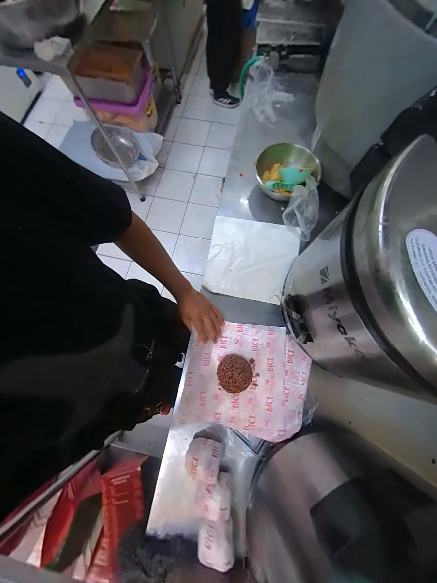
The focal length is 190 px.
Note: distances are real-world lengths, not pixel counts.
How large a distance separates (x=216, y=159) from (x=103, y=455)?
2128 millimetres

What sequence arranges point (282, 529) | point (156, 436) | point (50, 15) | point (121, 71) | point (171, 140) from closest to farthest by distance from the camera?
point (282, 529)
point (50, 15)
point (156, 436)
point (121, 71)
point (171, 140)

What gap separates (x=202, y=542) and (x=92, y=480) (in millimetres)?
809

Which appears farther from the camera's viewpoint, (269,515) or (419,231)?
(269,515)

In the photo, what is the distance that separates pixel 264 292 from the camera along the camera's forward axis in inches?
22.45

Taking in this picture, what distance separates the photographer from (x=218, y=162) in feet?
5.34

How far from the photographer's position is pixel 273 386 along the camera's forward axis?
493 mm

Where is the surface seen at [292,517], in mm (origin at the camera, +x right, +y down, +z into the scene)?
(141, 432, 369)

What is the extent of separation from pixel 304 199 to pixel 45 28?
1191mm

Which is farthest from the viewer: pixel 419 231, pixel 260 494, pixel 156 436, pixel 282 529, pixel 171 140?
pixel 171 140

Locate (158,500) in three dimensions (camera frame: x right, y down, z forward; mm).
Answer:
(-143, 496, 461)

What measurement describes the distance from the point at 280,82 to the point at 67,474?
1.72 m

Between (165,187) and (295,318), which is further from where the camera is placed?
(165,187)

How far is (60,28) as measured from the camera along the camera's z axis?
0.74m

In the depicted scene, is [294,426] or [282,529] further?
[294,426]

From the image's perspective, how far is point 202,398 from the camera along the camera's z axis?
47.9 cm

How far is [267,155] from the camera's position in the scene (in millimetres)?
635

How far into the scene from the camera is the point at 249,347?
51.9 cm

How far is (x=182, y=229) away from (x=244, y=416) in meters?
1.51

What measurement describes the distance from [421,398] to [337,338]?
138 mm

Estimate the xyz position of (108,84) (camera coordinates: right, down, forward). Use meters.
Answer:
(-0.707, -1.329, 1.242)

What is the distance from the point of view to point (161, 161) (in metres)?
1.60

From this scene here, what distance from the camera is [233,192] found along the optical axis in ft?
2.21
